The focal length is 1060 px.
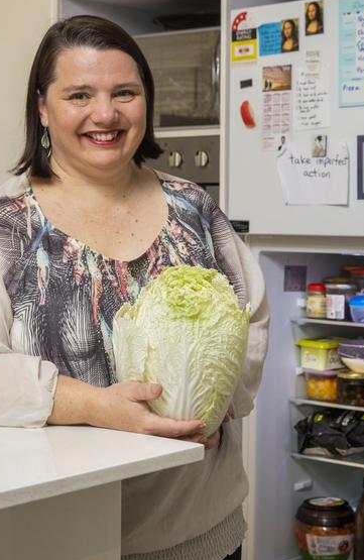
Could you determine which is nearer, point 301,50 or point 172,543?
point 172,543

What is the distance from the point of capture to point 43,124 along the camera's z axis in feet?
6.59

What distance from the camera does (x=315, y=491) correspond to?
357 cm

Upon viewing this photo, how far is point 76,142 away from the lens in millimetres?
1922

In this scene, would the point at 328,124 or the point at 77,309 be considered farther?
the point at 328,124

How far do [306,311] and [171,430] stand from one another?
186cm

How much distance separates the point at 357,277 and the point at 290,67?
72cm

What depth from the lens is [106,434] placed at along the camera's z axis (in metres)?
1.62

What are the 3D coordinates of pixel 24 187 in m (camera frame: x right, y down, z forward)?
(-0.29, -0.17, 1.94)

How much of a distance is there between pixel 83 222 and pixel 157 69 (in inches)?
69.8

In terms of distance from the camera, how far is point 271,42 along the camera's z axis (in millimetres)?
3228

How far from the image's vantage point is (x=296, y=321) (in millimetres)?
3441

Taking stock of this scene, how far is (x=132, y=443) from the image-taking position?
156 cm

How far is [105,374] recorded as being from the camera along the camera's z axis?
73.3 inches

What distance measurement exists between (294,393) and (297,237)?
1.75 ft

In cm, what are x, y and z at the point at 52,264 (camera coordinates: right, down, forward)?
(-22, -3, 185)

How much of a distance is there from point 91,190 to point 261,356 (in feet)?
1.45

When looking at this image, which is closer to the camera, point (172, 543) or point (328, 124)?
point (172, 543)

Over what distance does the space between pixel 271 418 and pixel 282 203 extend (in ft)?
2.24

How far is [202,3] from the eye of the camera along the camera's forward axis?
3.80m

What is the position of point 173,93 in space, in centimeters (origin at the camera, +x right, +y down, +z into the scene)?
(-3, -63, 356)
